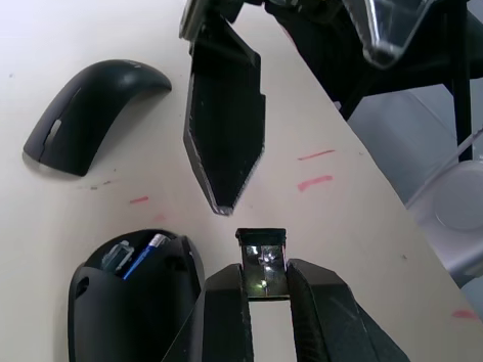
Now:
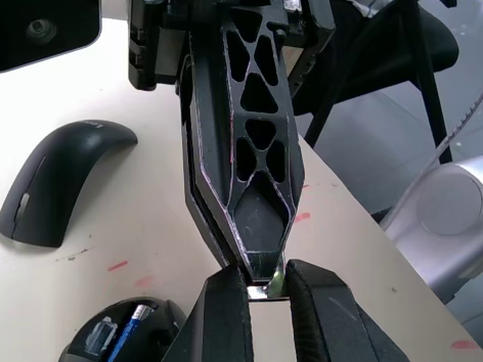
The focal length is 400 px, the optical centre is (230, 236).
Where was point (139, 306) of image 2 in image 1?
[157, 235]
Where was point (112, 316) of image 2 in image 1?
[129, 240]
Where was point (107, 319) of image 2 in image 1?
[125, 243]
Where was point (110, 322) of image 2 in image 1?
[127, 246]
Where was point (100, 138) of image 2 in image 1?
[136, 79]
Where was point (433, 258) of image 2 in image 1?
[441, 251]
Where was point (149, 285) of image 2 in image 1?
[168, 221]
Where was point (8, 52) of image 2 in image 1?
out of view
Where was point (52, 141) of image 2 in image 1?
[89, 74]
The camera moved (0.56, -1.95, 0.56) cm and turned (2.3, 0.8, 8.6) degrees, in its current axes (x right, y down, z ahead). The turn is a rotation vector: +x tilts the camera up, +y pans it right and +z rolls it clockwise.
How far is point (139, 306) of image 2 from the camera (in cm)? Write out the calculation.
Same point in image 1: (157, 235)
Lens distortion: small
Without the rotation = (157, 235) rotated by (-2.3, -0.8, -8.6) degrees = (153, 262)
Disparity in y = 262 - 306 = -44 px
Pixels from centre = 262 - 236 = 26 px
Depth = (focal length · move down - pixels from centre · move ahead) / disparity = (400 · (-1.95) - 26 · 0.56) / (-44) = (-780 - 14.56) / (-44) = -794.56 / (-44) = 18.1 cm
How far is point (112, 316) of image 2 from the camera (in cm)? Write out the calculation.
Same point in image 1: (129, 240)
Lens distortion: small
Without the rotation = (129, 240) rotated by (-2.3, -0.8, -8.6) degrees = (126, 272)
Disparity in y = 272 - 316 = -44 px
Pixels from centre = 272 - 236 = 36 px
Depth = (focal length · move down - pixels from centre · move ahead) / disparity = (400 · (-1.95) - 36 · 0.56) / (-44) = (-780 - 20.16) / (-44) = -800.16 / (-44) = 18.2 cm
